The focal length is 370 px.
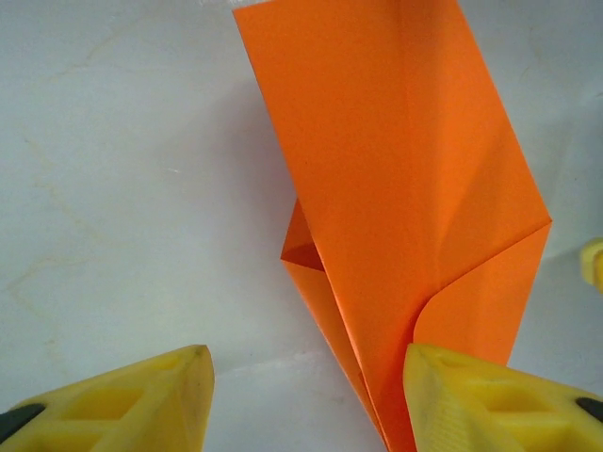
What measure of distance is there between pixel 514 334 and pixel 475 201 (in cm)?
5.2

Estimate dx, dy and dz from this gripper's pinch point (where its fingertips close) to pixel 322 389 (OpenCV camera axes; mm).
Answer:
(6, 23, 37)

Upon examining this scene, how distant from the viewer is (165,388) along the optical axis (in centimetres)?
6.9

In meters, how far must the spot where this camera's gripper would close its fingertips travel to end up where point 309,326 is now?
0.033

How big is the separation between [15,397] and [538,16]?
0.222 meters

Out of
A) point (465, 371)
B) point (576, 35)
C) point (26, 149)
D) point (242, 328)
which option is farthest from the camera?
point (576, 35)

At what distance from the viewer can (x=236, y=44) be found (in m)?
0.112

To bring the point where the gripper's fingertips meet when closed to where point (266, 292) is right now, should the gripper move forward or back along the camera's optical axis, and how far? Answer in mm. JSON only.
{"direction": "forward", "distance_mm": 28}

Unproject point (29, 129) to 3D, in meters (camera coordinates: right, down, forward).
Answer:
(-0.073, -0.026, 0.098)

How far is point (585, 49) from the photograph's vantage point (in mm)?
154

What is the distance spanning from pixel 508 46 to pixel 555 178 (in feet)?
0.190

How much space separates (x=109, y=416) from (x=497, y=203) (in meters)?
0.129

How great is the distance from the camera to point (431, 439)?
0.076m

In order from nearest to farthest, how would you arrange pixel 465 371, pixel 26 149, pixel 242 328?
pixel 465 371 → pixel 26 149 → pixel 242 328

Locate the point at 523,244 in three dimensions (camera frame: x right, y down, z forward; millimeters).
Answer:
(80, 7, 133)

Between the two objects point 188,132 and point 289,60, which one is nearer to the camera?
point 289,60

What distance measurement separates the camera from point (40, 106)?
0.098 metres

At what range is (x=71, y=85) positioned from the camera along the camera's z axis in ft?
0.329

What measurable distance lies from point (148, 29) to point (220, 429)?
0.125m

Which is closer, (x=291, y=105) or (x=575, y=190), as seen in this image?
(x=291, y=105)

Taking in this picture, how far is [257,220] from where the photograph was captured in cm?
11.9

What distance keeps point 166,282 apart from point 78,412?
0.166 ft

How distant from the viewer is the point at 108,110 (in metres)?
0.103

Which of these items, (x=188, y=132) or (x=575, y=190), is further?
(x=575, y=190)

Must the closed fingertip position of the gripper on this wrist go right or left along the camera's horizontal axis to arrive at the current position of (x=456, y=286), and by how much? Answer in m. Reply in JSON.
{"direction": "right", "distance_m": 0.050}

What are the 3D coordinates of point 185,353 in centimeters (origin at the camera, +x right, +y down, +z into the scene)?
(-2.7, 3.0, 8.5)

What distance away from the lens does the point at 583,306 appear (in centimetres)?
16.6
